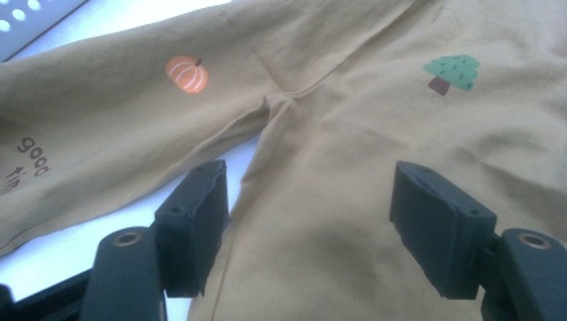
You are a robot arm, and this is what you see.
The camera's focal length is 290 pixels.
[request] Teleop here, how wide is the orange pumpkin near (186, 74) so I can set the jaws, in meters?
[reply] 0.026
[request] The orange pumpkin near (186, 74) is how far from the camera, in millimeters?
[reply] 191
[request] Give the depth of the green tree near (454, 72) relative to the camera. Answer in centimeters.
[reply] 17.5
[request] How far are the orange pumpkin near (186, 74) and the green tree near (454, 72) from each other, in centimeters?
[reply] 16.8
